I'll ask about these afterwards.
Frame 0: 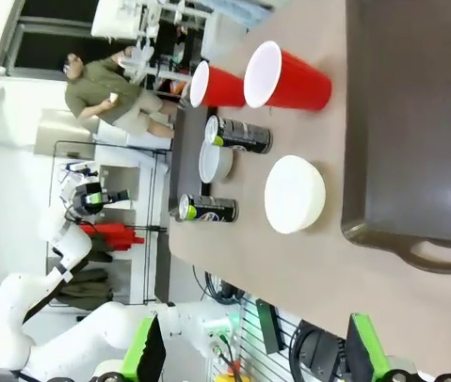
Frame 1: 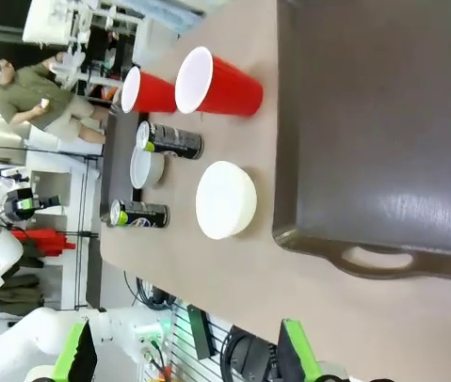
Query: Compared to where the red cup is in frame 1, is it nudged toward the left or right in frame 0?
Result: right
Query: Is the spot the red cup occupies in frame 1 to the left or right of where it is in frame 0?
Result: left
